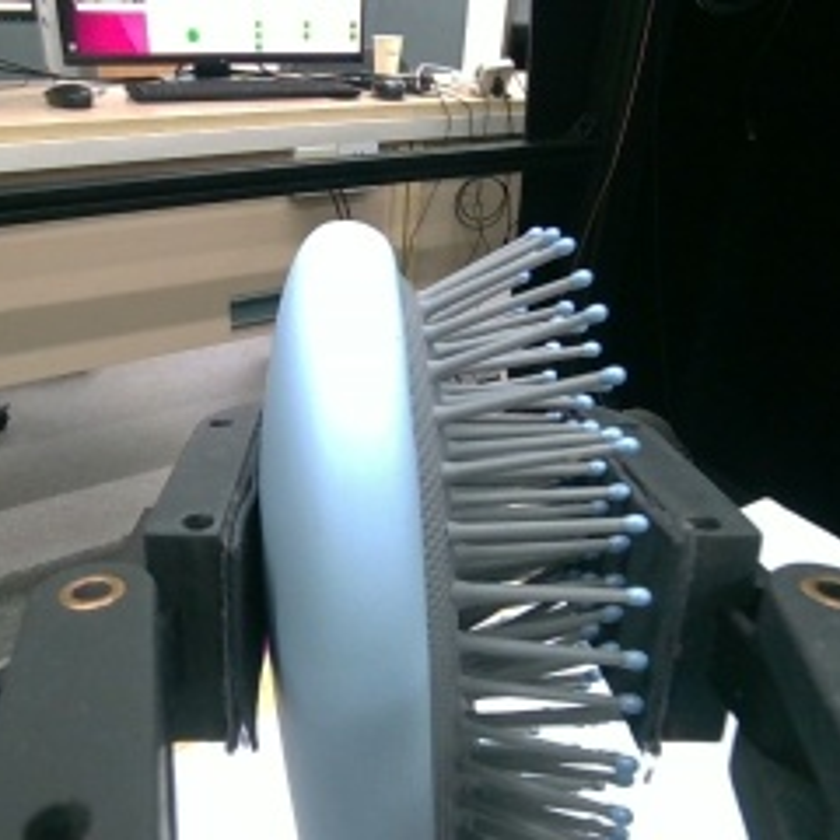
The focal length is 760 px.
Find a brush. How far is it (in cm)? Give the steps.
Location: (477, 652)
Edges: (264, 530), (645, 530)
Span in the image = 645 − 264 = 381 px
True span ≈ 4.1 cm
Depth = focal length × true span ÷ span in the image = 760 × 4.1 ÷ 381 = 8.2 cm
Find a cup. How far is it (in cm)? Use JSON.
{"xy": [386, 43], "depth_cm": 176.9}
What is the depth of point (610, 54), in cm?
119.1
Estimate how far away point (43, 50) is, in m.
1.424
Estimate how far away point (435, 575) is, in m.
0.075
